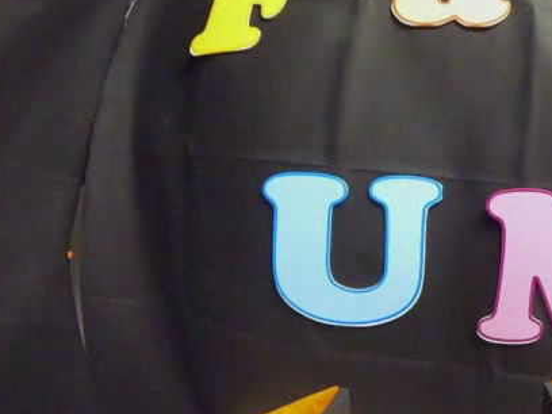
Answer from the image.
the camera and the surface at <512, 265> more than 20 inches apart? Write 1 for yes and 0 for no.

1

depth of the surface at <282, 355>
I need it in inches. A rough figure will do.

33 inches

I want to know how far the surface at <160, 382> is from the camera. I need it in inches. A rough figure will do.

39 inches

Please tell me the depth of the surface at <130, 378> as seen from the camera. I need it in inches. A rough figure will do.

39 inches

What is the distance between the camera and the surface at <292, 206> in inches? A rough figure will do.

33 inches

